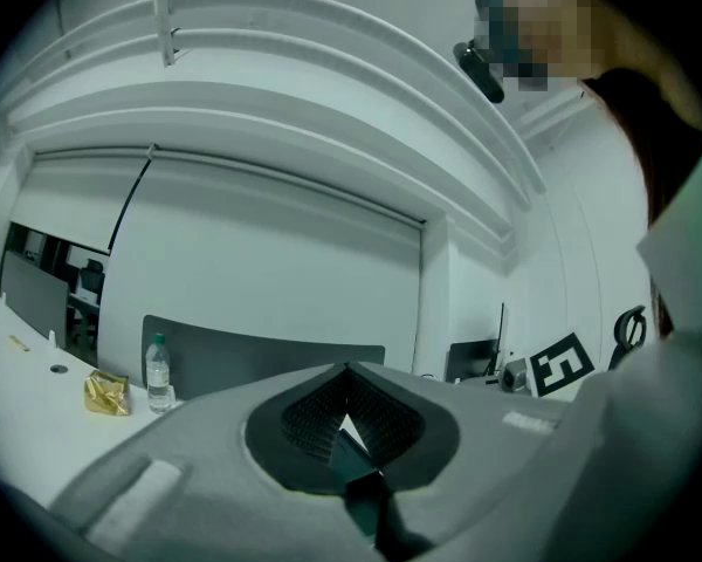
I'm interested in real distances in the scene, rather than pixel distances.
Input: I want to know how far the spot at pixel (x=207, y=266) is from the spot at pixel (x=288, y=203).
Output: 49.9 cm
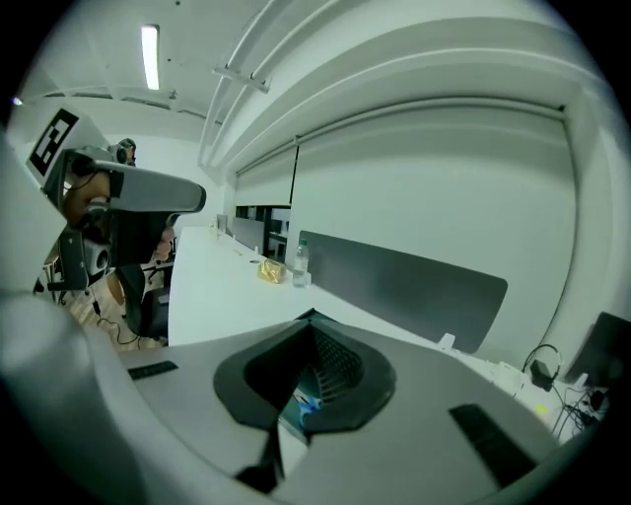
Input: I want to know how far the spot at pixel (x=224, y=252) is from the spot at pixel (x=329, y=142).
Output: 112.6 cm
